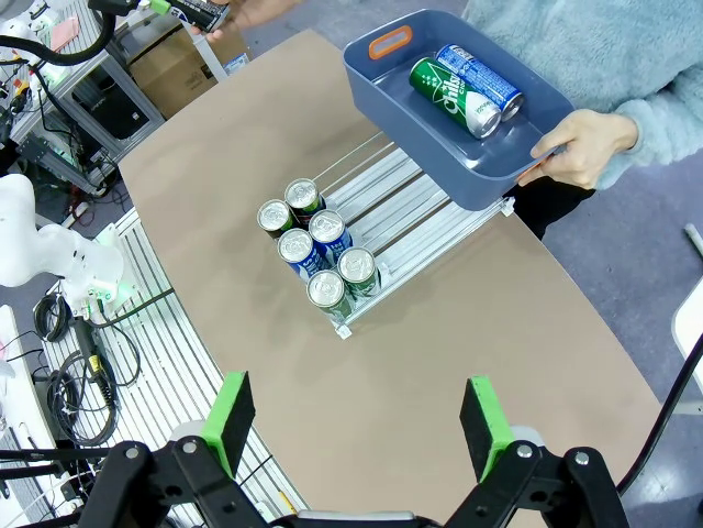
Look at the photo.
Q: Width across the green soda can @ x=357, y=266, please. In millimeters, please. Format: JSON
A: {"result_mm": 48}
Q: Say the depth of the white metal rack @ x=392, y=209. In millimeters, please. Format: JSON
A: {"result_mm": 703}
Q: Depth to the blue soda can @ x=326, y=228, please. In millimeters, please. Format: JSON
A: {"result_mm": 563}
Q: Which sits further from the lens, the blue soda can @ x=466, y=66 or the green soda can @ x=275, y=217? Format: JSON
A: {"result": "green soda can"}
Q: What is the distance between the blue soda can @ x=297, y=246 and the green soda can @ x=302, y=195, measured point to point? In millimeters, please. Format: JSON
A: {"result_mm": 92}
